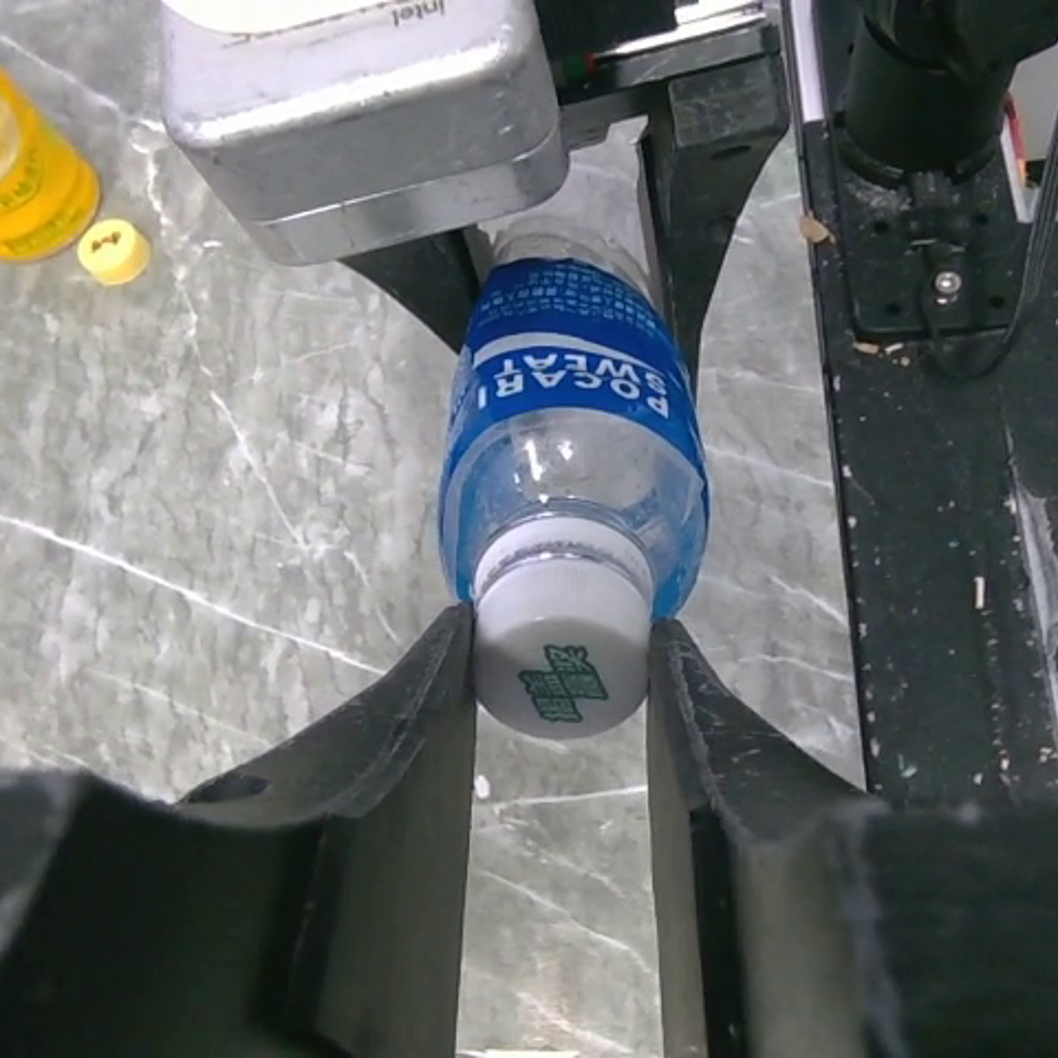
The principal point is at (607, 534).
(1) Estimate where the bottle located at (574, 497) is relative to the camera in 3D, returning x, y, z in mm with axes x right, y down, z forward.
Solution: -6, -6, 145
